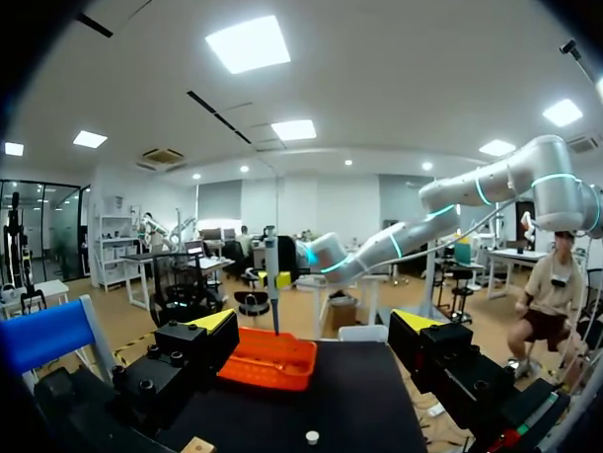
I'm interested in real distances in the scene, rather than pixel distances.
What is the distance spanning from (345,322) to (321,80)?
101.39 inches

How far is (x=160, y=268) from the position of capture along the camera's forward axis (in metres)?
1.38

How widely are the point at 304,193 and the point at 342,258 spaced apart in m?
4.74

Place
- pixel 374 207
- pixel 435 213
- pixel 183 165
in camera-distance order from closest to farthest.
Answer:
pixel 435 213, pixel 183 165, pixel 374 207

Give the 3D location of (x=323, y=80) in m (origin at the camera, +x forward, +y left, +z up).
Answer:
(1.798, -0.205, 1.534)

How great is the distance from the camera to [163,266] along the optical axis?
4.674ft

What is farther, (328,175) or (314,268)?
(328,175)

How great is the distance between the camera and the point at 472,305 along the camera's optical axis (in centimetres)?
216.3

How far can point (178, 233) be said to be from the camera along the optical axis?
2.73m

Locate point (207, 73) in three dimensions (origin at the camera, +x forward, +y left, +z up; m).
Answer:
(1.478, 0.925, 1.491)

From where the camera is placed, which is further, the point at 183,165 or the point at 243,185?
the point at 243,185

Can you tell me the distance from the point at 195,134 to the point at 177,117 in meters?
0.63

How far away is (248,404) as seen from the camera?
1.038 ft

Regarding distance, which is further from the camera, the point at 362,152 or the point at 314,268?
the point at 362,152

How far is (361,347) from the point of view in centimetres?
55.1

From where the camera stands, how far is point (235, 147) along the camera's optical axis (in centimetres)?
356.5

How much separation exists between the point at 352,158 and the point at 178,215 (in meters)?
3.38

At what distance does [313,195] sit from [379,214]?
174.6 cm

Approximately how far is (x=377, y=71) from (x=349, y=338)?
2.49m

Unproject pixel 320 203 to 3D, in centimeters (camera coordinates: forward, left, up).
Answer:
(525.7, -47.1, 57.3)

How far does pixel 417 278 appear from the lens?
395.7 centimetres

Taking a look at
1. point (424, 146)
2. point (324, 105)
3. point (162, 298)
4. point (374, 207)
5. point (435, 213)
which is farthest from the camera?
point (374, 207)

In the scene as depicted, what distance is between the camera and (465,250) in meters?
1.84
